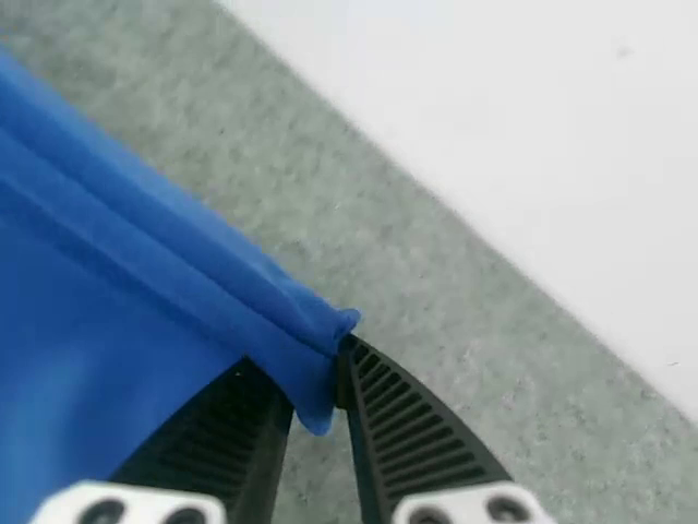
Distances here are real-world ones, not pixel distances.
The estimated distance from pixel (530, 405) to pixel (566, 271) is 0.10 m.
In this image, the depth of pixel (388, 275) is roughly 0.28 m.
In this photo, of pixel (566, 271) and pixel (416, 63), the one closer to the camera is pixel (416, 63).
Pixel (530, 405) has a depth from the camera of 0.30 m.
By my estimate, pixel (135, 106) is 0.23 m from the camera.
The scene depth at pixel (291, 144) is 0.27 m.
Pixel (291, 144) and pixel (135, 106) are 0.08 m apart.
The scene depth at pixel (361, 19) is 0.27 m.
